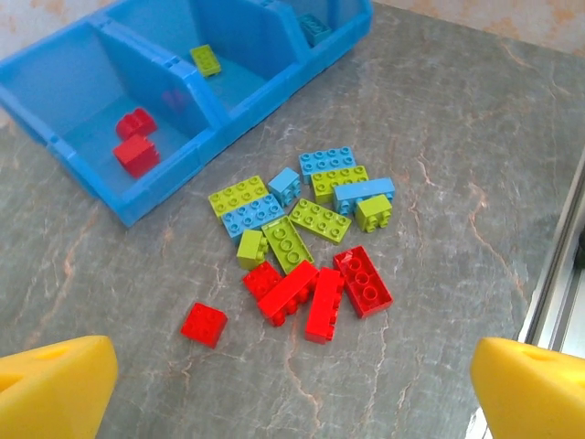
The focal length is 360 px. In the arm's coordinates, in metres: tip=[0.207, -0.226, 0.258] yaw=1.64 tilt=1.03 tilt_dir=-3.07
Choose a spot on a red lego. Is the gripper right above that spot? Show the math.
Red lego: pixel (368, 293)
Going straight down, the gripper lands at: (298, 422)
Error right in the image: about 0.069 m
Error up in the image: about 0.107 m
Image right, in the arm's axes = (cos(yaw), sin(yaw)) = (cos(1.64), sin(1.64)) = (-0.069, 0.998)
Image up, in the arm's axes = (-sin(yaw), cos(yaw)) = (-0.998, -0.069)
Move = error right * image right + error up * image up = 0.069 * (-0.069, 0.998) + 0.107 * (-0.998, -0.069) = (-0.112, 0.061) m
Target = tip + move = (0.207, -0.226) + (-0.112, 0.061) = (0.095, -0.165) m
Length of the move = sqrt((-0.112)^2 + 0.061^2) = 0.128 m
Lined up (within 0.02 m)? 0.128 >= 0.02, so no
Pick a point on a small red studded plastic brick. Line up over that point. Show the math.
Small red studded plastic brick: pixel (320, 329)
Going straight down, the gripper lands at: (298, 422)
Error right in the image: about 0.020 m
Error up in the image: about 0.069 m
Image right, in the arm's axes = (cos(yaw), sin(yaw)) = (cos(1.64), sin(1.64)) = (-0.069, 0.998)
Image up, in the arm's axes = (-sin(yaw), cos(yaw)) = (-0.998, -0.069)
Move = error right * image right + error up * image up = 0.020 * (-0.069, 0.998) + 0.069 * (-0.998, -0.069) = (-0.070, 0.015) m
Target = tip + move = (0.207, -0.226) + (-0.070, 0.015) = (0.137, -0.211) m
Length of the move = sqrt((-0.070)^2 + 0.015^2) = 0.072 m
Lined up already (within 0.02 m)? 0.072 >= 0.02, so no
